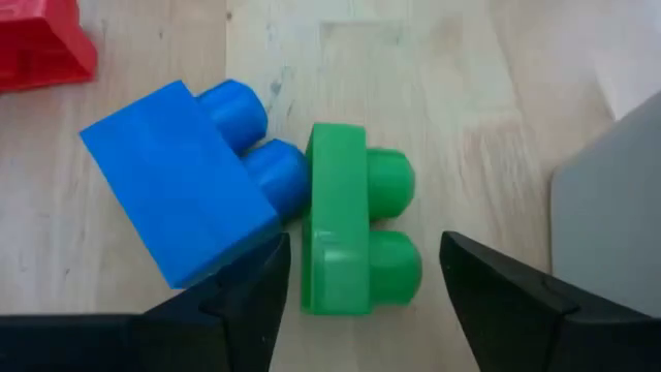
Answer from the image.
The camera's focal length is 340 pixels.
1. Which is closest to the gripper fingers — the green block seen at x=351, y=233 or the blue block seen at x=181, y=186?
green block
